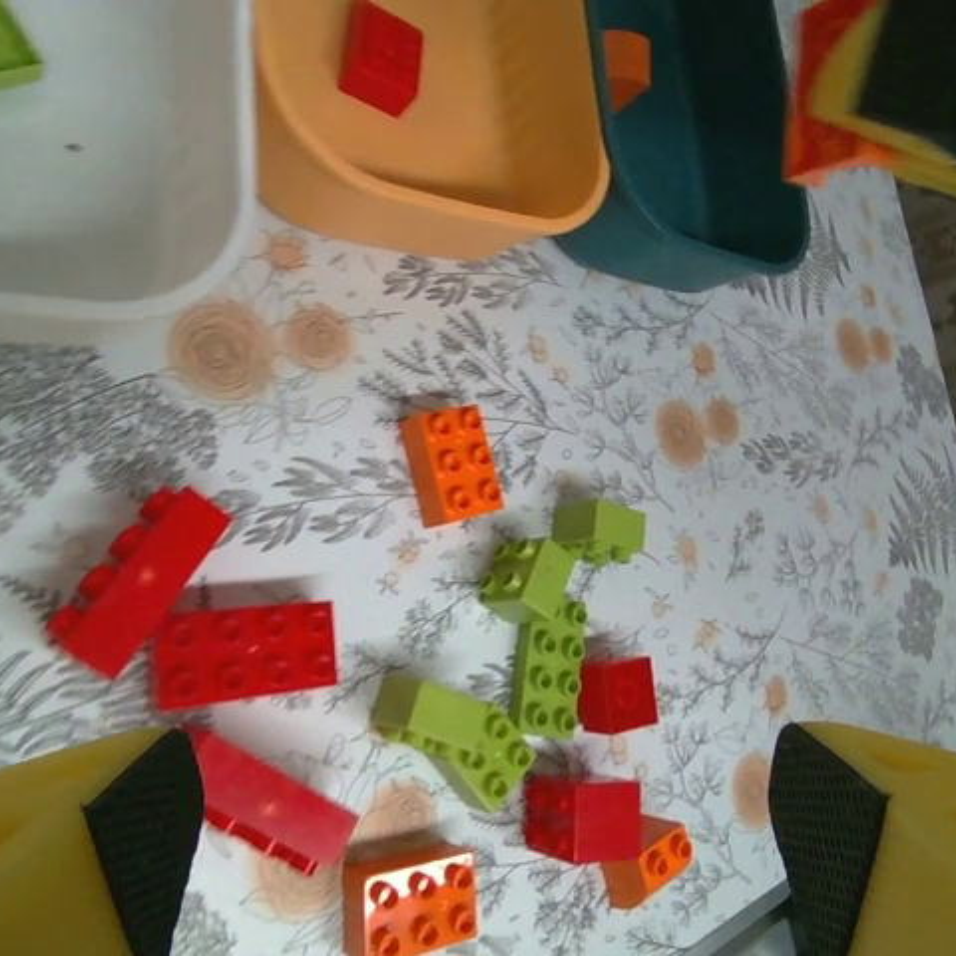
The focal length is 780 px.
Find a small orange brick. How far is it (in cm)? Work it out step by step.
Pixel: (632, 881)
Opposite edges: (610, 897), (682, 825)
Apparent size = sqrt((682 - 610)^2 + (897 - 825)^2) = 102 px
Real size ≈ 4.7 cm
Distance from the camera = focal length * real size / apparent size = 780 * 4.7 / 102 = 35.9 cm
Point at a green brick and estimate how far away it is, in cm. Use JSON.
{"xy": [552, 646], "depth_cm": 35.1}
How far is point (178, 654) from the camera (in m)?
0.25
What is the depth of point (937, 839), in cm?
6.3
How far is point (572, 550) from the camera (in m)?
0.37
